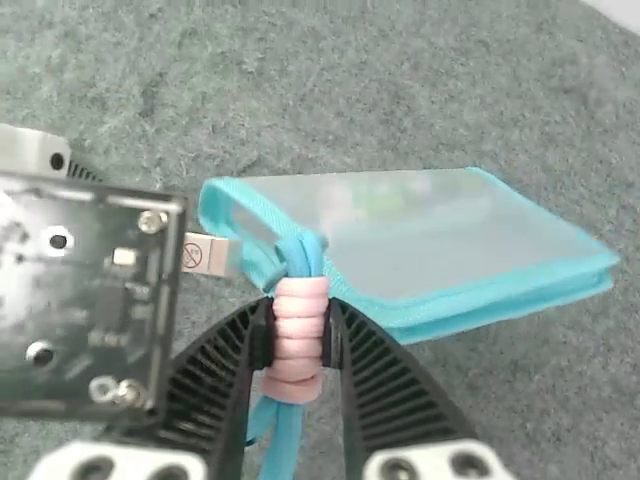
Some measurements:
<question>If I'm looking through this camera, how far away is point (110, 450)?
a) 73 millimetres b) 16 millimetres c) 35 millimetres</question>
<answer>a</answer>
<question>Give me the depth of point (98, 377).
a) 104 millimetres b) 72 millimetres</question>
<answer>b</answer>
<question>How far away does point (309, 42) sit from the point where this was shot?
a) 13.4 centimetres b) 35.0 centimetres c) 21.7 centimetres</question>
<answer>b</answer>
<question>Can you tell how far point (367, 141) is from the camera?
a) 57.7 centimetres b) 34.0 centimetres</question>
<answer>b</answer>
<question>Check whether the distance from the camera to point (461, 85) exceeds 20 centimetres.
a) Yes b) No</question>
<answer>a</answer>
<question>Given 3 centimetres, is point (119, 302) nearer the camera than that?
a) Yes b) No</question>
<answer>b</answer>
